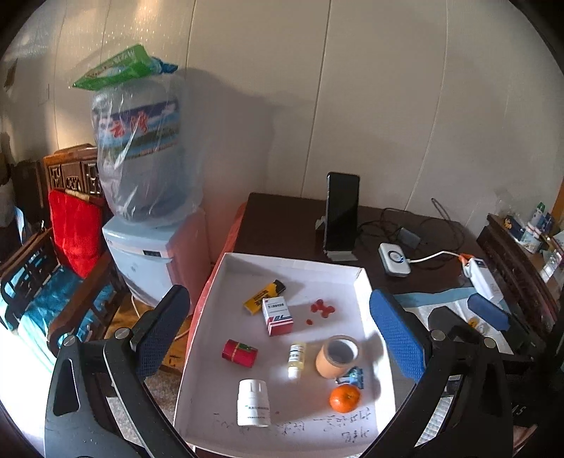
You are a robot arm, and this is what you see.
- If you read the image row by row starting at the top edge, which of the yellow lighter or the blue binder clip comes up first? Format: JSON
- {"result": "the yellow lighter"}
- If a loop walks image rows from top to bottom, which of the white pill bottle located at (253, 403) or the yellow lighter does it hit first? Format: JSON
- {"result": "the yellow lighter"}
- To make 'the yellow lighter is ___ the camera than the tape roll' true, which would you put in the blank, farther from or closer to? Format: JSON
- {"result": "farther from"}
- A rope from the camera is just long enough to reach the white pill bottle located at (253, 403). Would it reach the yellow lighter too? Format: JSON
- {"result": "no"}
